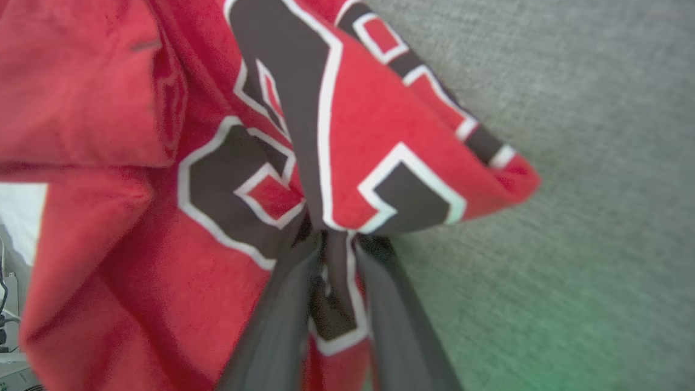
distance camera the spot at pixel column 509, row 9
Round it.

around 6 cm

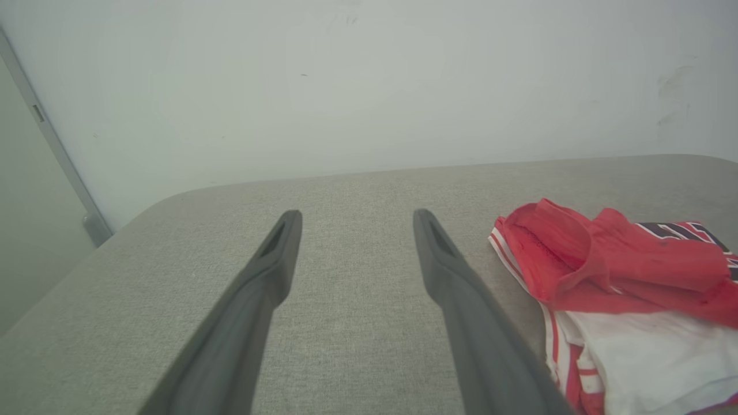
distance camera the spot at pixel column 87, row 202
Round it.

around 72 cm

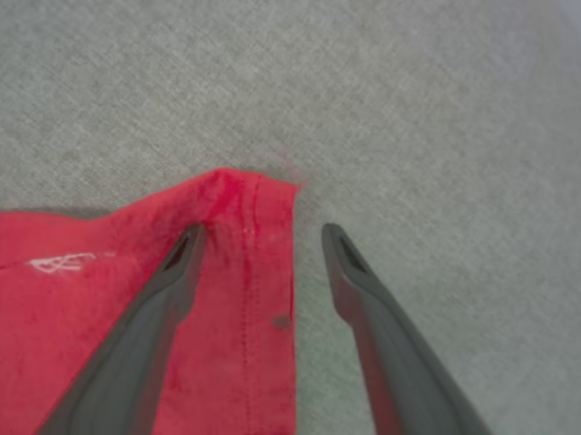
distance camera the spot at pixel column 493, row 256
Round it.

around 14 cm

